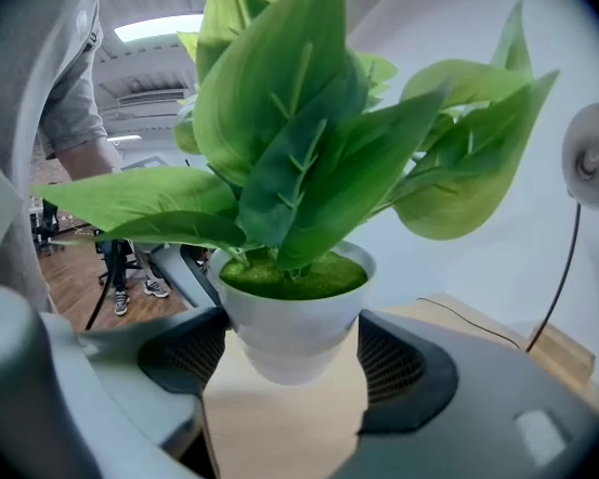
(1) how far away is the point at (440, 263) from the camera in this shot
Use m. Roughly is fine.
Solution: Roughly 0.56 meters.
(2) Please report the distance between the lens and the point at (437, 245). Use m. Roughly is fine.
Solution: Roughly 0.58 meters.
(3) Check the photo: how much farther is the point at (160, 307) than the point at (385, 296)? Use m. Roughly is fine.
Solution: Roughly 0.27 meters.
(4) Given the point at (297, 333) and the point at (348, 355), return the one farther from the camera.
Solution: The point at (348, 355).
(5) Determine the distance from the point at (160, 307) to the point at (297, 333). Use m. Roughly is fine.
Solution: Roughly 1.69 meters.
